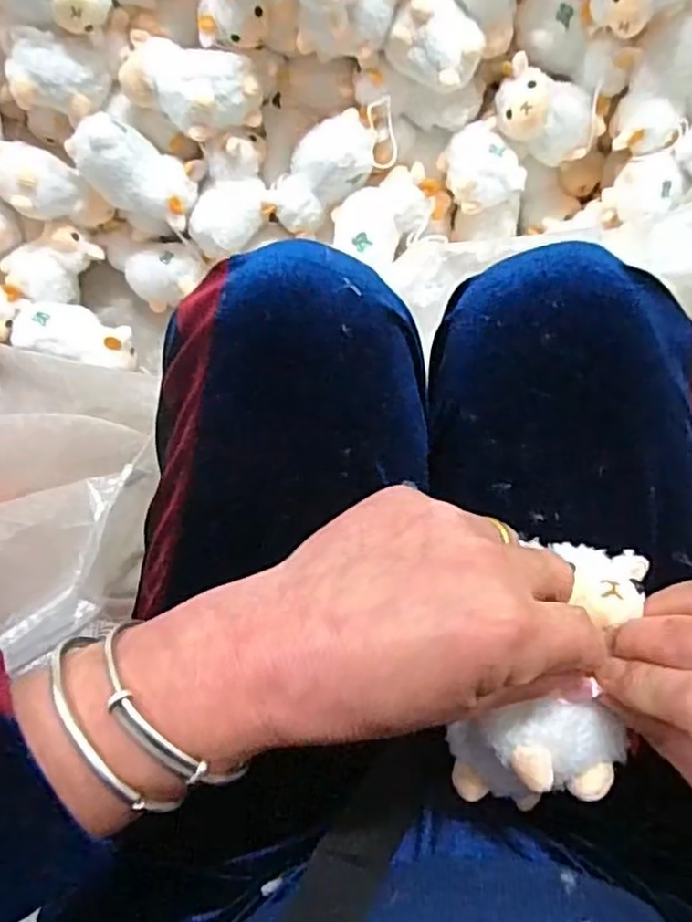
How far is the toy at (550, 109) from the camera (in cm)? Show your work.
Opposite edges: (500, 85), (596, 143)
Physical size ≈ 10.2 cm
Size in pixels = √((596 − 500)² + (143 − 85)²) = 112 px
Focal length ≈ 700 px
Distance = focal length × physical size / size in pixels = 700 × 10.2 / 112 = 63.7 cm
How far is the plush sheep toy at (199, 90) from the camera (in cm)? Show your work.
Opposite edges: (118, 76), (262, 105)
Physical size ≈ 13.5 cm
Size in pixels = √((262 − 118)² + (105 − 76)²) = 147 px
Distance = focal length × physical size / size in pixels = 700 × 13.5 / 147 = 64.3 cm
